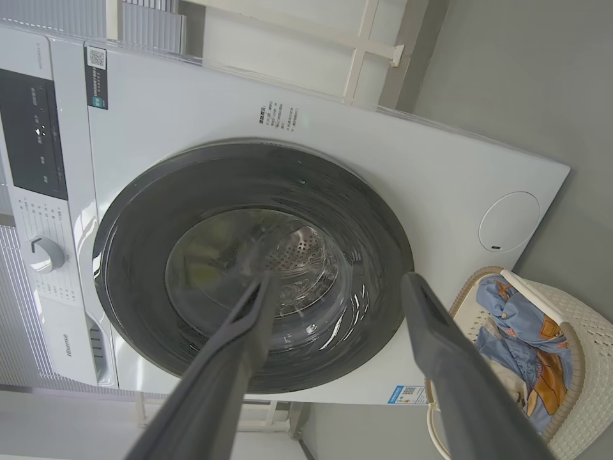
**Question:** depth check: the spot at [209, 270] vs the spot at [130, 89], which is farther
**Answer:** spot at [209, 270]

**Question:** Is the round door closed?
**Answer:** Yes, it looks closed.

**Question:** How much distance lies between the spot at [497, 45] and the control knob at [46, 253], point to point? (Unit: centimeters)
**Answer:** 94.1

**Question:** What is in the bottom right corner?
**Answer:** It is a light-coloured laundry basket with clothes in it.

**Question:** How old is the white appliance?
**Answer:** Can't tell from the photo.

**Question:** Identify the one closer to the camera: the control knob at [46, 253] or the spot at [497, 45].
**Answer:** control knob at [46, 253]

